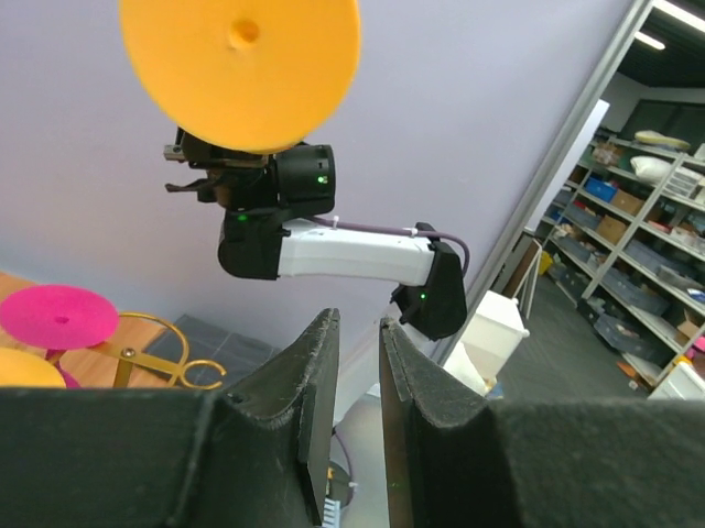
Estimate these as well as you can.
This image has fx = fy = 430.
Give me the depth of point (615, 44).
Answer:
67.7 cm
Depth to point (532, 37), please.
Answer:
69.0 cm
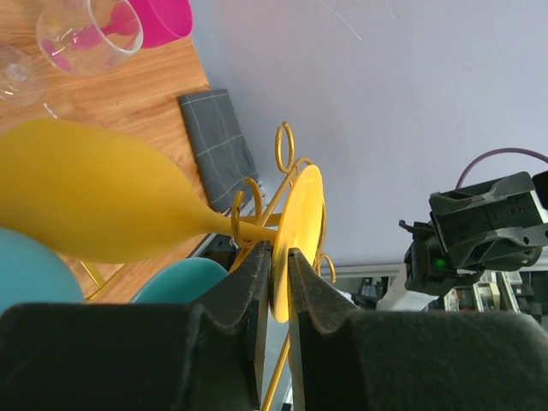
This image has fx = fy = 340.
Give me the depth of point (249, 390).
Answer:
8.1 cm
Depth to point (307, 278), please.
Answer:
10.1 cm
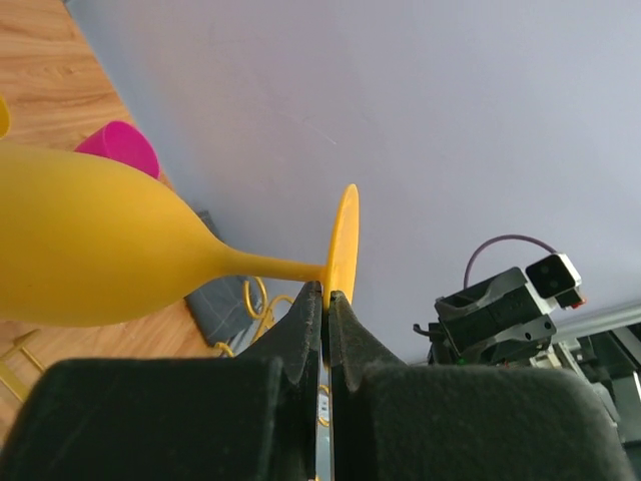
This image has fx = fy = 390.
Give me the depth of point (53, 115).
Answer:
58.3 cm
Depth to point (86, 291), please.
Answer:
11.0 cm
